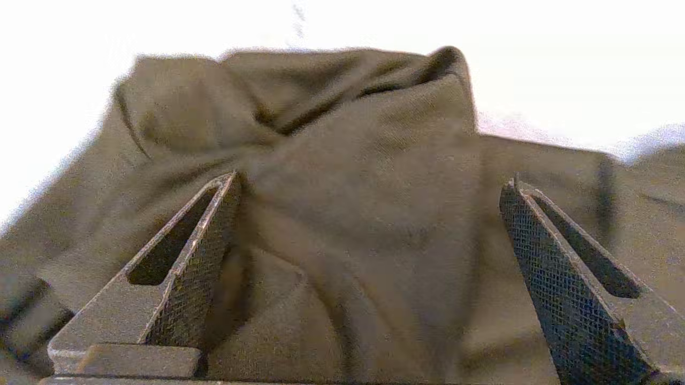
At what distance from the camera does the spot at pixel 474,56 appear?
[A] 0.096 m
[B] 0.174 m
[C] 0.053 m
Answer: B
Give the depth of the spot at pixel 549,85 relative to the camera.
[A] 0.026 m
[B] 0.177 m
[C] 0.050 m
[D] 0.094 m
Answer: B
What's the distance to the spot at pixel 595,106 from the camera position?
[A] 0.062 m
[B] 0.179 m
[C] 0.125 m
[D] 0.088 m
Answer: B
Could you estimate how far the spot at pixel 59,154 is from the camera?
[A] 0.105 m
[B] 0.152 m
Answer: B
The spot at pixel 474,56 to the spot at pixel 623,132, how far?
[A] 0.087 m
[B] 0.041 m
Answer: A
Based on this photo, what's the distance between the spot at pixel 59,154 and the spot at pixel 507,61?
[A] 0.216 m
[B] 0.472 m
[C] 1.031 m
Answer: A
